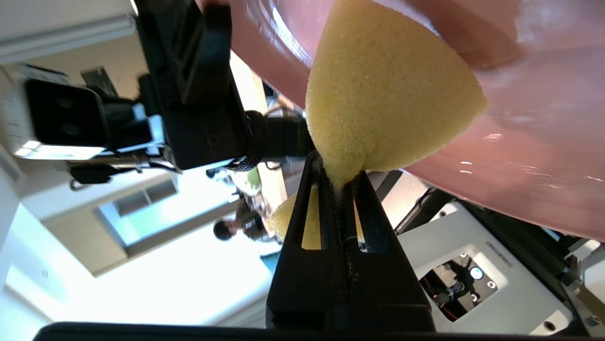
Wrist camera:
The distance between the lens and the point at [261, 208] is 189 centimeters.
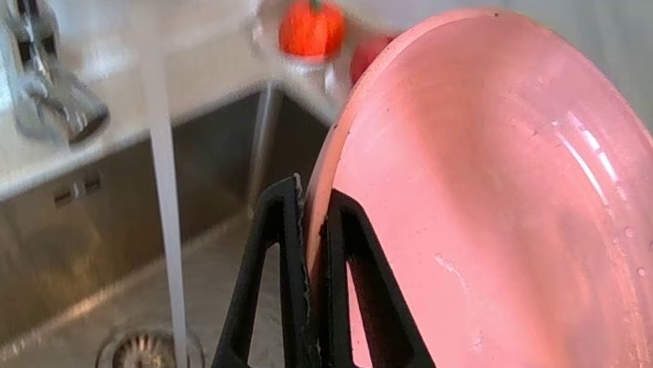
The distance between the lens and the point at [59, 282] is 59 centimeters.
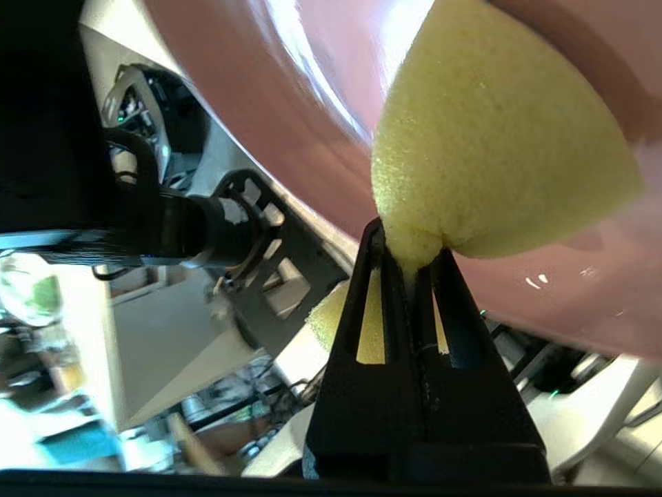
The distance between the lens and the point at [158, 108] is 263 centimeters.
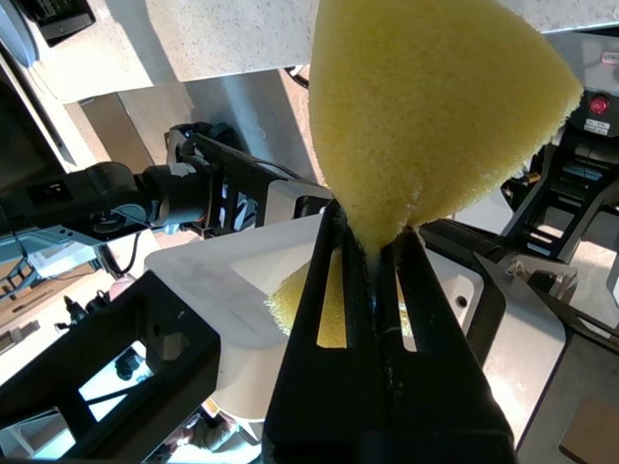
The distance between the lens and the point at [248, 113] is 280 centimeters.
